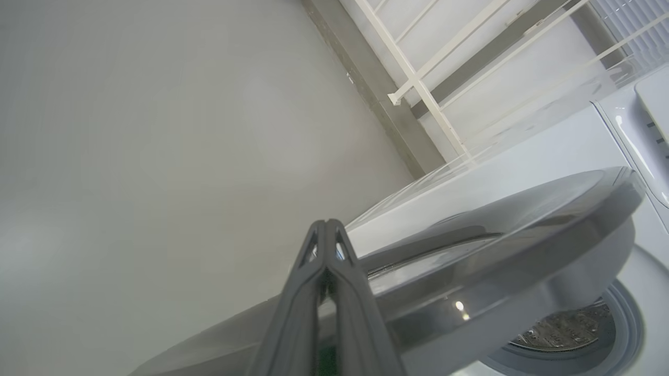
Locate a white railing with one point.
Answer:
(418, 78)

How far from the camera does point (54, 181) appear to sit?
46.8 cm

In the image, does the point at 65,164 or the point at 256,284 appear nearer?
the point at 65,164

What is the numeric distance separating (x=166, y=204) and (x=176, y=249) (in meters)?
0.11

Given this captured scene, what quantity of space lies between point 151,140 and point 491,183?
732mm

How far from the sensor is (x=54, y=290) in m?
0.43

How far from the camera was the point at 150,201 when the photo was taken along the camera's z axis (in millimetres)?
573

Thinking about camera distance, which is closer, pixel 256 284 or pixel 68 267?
pixel 68 267

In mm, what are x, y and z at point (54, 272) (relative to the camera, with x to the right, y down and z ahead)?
(-514, 135, 435)

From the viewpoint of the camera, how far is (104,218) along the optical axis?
0.51m

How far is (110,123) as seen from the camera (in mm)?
554

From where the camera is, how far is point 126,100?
1.932 feet

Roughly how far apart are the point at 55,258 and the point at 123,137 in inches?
11.20

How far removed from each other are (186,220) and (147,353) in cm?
28.7

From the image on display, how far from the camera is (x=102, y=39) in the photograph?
58.2 centimetres

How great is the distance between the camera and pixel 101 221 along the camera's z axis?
19.86 inches

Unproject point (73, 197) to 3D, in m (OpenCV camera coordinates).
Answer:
(-0.521, -0.004, 0.482)
